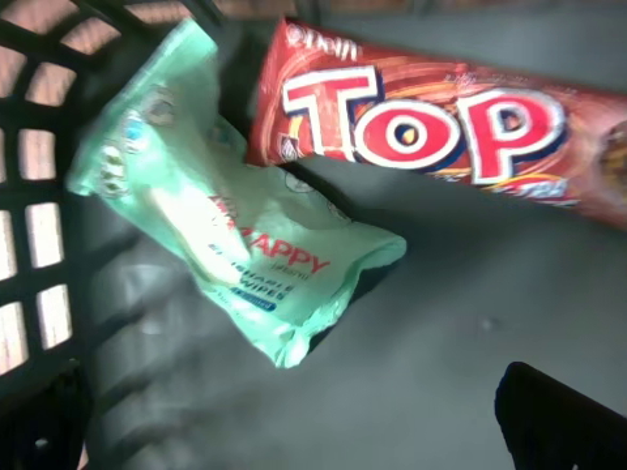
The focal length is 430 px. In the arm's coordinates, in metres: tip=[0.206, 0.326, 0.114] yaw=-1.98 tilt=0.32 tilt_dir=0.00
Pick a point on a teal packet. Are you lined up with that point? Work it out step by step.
Teal packet: pixel (276, 252)
Spot straight below the gripper: (306, 321)
Gap right in the picture ≈ -0.010 m
Gap up in the picture ≈ 0.021 m
Picture right, in the arm's axes = (cos(yaw), sin(yaw)) = (cos(-1.98), sin(-1.98)) = (-0.398, -0.917)
Picture up, in the arm's axes = (-sin(yaw), cos(yaw)) = (0.917, -0.398)
Move = gap right · picture right + gap up · picture up = -0.010 · (-0.398, -0.917) + 0.021 · (0.917, -0.398) = (0.023, 0.001) m
Target = tip + move = (0.206, 0.326) + (0.023, 0.001) = (0.229, 0.327) m
Distance to move = √(0.023² + 0.001²) = 0.023 m
Lined up (within 0.02 m)? 0.023 ≥ 0.02, so no
